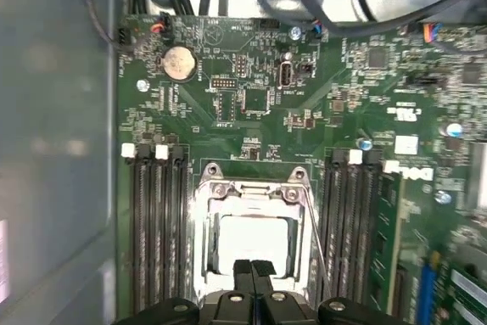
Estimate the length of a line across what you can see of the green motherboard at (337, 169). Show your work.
Physical size ≈ 22.9 cm
Edges: (117, 165), (471, 173)
Apparent size = √((471 − 117)² + (173 − 165)²) = 354 px
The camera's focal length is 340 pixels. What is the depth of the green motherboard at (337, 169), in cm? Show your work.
Depth = focal length × physical size ÷ apparent size = 340 × 22.9 ÷ 354 = 22.0 cm
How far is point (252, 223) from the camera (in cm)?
21.4
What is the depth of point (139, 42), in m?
0.21
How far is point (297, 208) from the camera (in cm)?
21.5
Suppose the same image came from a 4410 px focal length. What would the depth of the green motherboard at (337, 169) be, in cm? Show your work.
Depth = focal length × physical size ÷ apparent size = 4410 × 22.9 ÷ 354 = 285.3 cm
